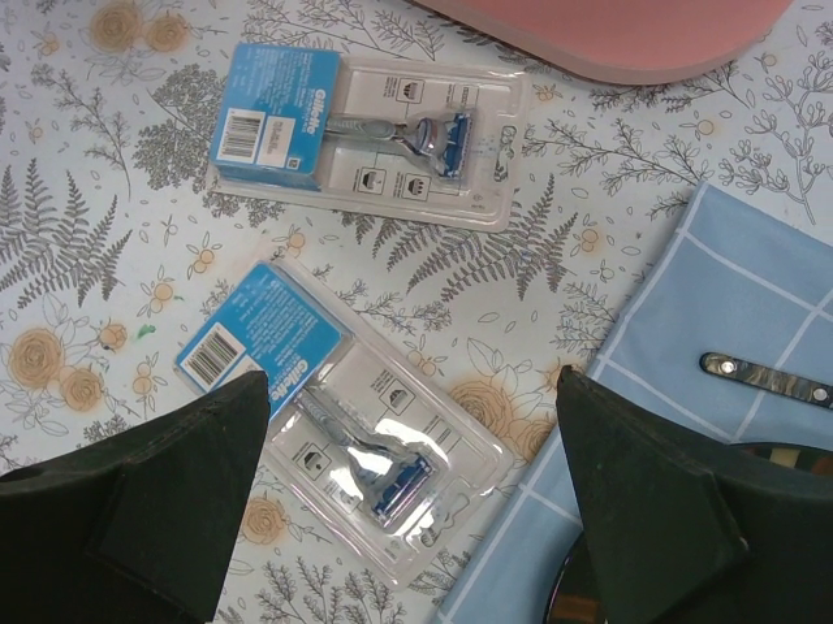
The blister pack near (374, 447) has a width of 10 cm.
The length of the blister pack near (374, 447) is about 19 cm.
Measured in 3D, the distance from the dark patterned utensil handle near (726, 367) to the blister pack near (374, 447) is 20 cm.
